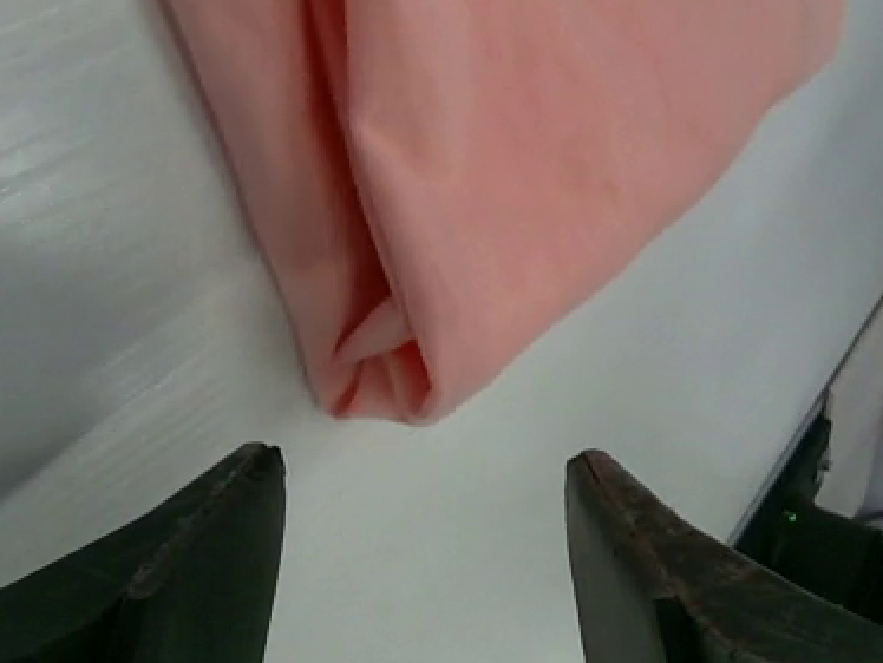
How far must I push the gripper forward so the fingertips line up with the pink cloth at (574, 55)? 82 millimeters
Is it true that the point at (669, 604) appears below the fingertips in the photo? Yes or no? yes
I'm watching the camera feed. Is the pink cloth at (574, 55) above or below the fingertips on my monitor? above
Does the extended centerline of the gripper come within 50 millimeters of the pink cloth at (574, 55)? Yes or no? yes
